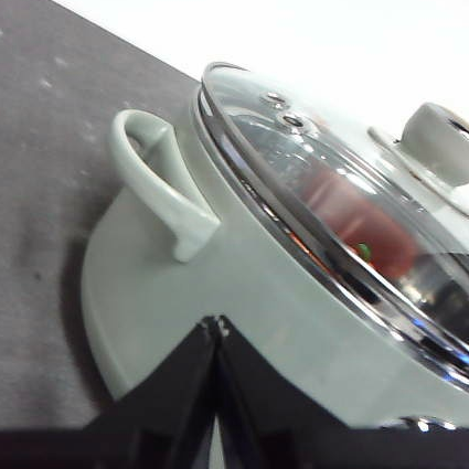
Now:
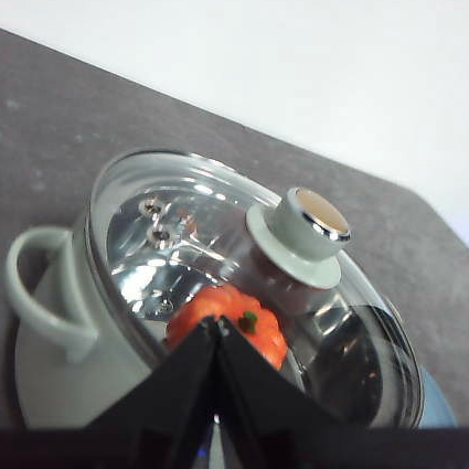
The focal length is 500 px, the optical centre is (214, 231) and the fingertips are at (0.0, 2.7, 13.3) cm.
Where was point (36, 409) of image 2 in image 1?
[116, 328]
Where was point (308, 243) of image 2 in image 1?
[452, 154]
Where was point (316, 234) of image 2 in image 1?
[465, 142]
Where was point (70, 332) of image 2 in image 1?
[187, 210]
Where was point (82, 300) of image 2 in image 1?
[195, 184]
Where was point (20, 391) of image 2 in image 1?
[90, 313]
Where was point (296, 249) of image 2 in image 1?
[433, 164]
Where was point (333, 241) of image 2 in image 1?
out of view
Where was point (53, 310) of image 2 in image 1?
[169, 184]
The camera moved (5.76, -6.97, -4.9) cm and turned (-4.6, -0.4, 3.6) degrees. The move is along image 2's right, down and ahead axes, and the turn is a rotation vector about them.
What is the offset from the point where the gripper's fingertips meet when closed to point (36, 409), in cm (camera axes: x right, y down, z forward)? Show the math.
Same point in image 1: (116, 328)
Lens distortion: small
With the camera's turn undone = (116, 328) rotated by (4.6, 0.4, -3.6) degrees = (126, 293)
Parallax in y = 293 - 409 = -116 px
Pixels from centre = 293 - 231 = 62 px
Depth = (focal length · move down - pixels from centre · move ahead) / parallax = (500 · (-6.97) - 62 · (-4.9)) / (-116) = (-3485 - (-303.8)) / (-116) = -3181.2 / (-116) = 27.4 cm
Right of the camera = (x - centre x) · depth / focal length = (36 - 214) · 27.4 / 500 = -9.8 cm
Down from the camera = (y - centre y) · depth / focal length = (409 - 231) · 27.4 / 500 = 9.8 cm
From the fingertips = (right, down, depth) - fingertips = (-9.8, 9.8, 27.4) - (0.0, 2.7, 13.3) = (-9.8, 7.1, 14.1) cm
Between the fingers? no
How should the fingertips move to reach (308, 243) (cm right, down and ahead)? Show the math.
Same point in image 1: (452, 154)
Lens distortion: small
With the camera's turn undone = (452, 154) rotated by (4.6, 0.4, -3.6) degrees = (454, 97)
Parallax in x = 454 - 308 = 146 px
Pixels from centre = 454 - 214 = 240 px
Depth = (focal length · move right - pixels from centre · move ahead) / parallax = (500 · 5.76 - 240 · (-4.9)) / 146 = (2880 - (-1176)) / 146 = 4056 / 146 = 27.8 cm
Right of the camera = (x - centre x) · depth / focal length = (308 - 214) · 27.8 / 500 = 5.2 cm
Down from the camera = (y - centre y) · depth / focal length = (243 - 231) · 27.8 / 500 = 0.7 cm
From the fingertips = (right, down, depth) - fingertips = (5.2, 0.7, 27.8) - (0.0, 2.7, 13.3) = (5.2, -2.0, 14.5) cm
Between the fingers? no
